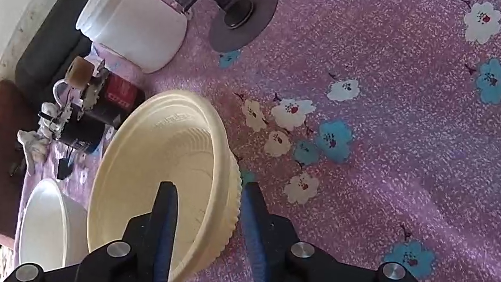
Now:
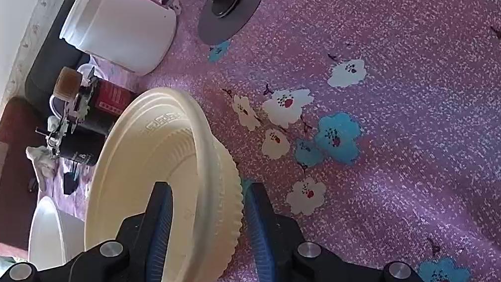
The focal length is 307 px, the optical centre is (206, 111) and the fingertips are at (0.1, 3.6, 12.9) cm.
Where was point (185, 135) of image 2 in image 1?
[194, 134]
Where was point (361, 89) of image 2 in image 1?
[355, 104]
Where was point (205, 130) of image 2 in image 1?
[222, 133]
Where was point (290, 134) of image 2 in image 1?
[293, 136]
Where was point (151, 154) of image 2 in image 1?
[157, 148]
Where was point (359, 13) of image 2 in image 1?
[358, 41]
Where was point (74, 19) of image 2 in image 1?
[95, 13]
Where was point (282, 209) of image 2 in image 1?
[280, 198]
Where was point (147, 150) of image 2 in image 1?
[154, 145]
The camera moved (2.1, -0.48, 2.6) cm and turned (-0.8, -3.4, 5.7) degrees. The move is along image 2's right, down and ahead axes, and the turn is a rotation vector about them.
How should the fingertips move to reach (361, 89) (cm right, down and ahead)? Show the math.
Same point in image 1: (355, 104)
Lens distortion: large, but it mostly cancels out here
With the camera's turn undone = (355, 104) rotated by (0.8, 3.4, -5.7) degrees = (377, 83)
Shift in x = 377 − 361 = 16 px
Pixels from centre = 377 − 206 = 171 px
Depth = (focal length × move right − pixels from centre × move ahead) / shift = (307 × 2.1 − 171 × 2.6) / 16 = (644.7 − 444.6) / 16 = 200.1 / 16 = 12.5 cm
Right of the camera ≈ 7.0 cm
Down from the camera ≈ -1.0 cm
From the fingertips = (right, down, depth) − fingertips = (7.0, -1.0, 12.5) − (0.1, 3.6, 12.9) = (6.9, -4.6, -0.4) cm
Between the fingers? no
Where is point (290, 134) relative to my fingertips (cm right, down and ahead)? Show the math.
Same point in image 1: (293, 136)
Lens distortion: small
With the camera's turn undone = (293, 136) rotated by (0.8, 3.4, -5.7) degrees = (315, 122)
Shift in x = 315 − 290 = 25 px
Pixels from centre = 315 − 206 = 109 px
Depth = (focal length × move right − pixels from centre × move ahead) / shift = (307 × 2.1 − 109 × 2.6) / 25 = (644.7 − 283.4) / 25 = 361.3 / 25 = 14.5 cm
Right of the camera = (x − centre x) × depth / focal length = (290 − 206) × 14.5 / 307 = 4.0 cm
Down from the camera = (y − centre y) × depth / focal length = (134 − 111) × 14.5 / 307 = 1.1 cm
From the fingertips = (right, down, depth) − fingertips = (4.0, 1.1, 14.5) − (0.1, 3.6, 12.9) = (3.9, -2.5, 1.6) cm
Between the fingers? no
